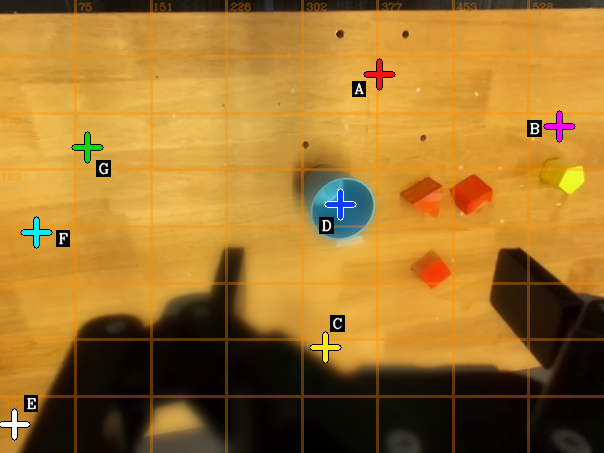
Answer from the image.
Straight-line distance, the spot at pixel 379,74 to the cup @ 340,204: 17 centimetres.
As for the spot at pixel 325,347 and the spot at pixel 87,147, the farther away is the spot at pixel 325,347.
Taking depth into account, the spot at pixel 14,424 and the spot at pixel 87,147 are 42 centimetres apart.
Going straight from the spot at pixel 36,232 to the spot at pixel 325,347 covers 43 centimetres.
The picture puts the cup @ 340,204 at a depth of 60 centimetres.
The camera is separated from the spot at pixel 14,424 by 65 centimetres.
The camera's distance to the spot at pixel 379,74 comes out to 57 centimetres.
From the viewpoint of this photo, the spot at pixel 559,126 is 65 centimetres away.
